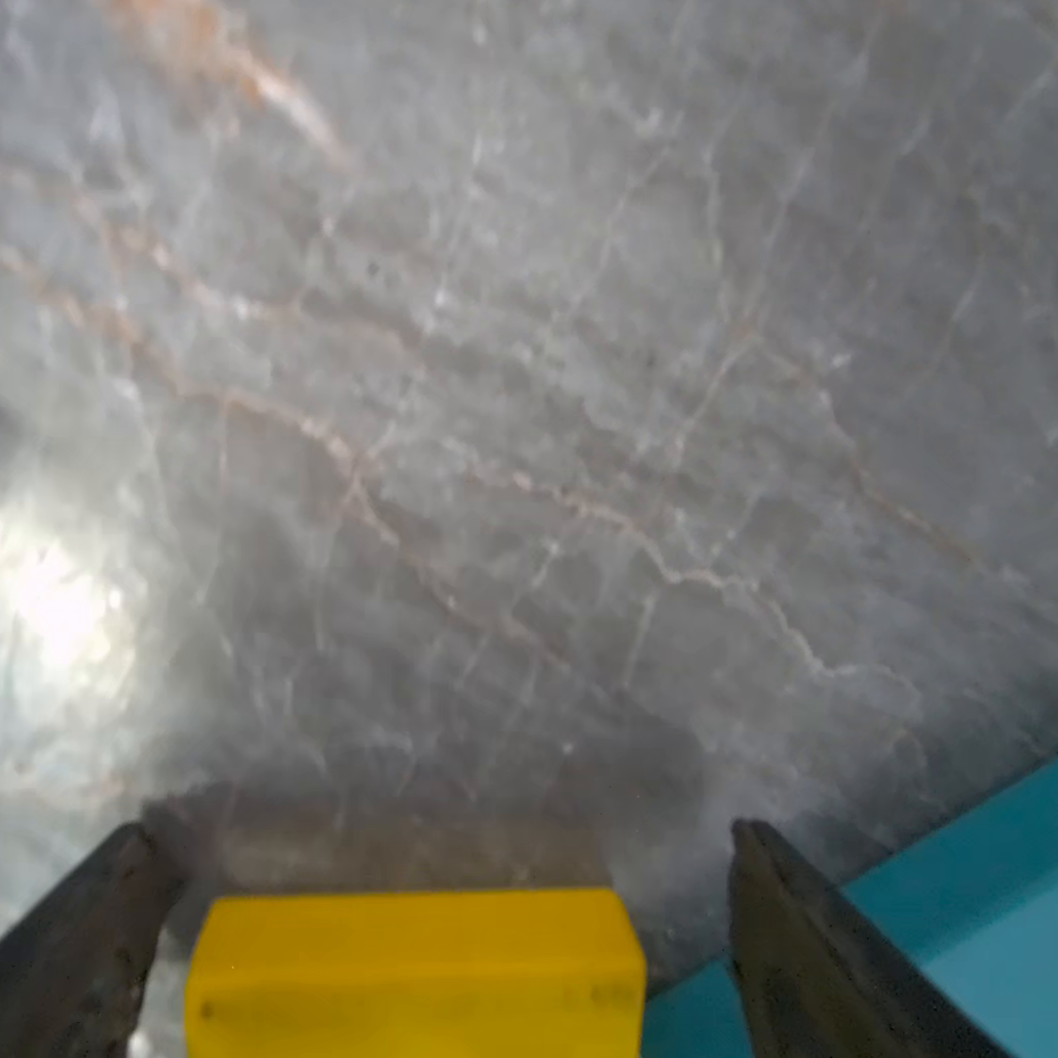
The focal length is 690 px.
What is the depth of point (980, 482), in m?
0.097
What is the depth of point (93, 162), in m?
0.081
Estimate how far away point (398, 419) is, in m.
0.089
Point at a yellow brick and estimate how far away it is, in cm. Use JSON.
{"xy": [454, 999], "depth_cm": 8.7}
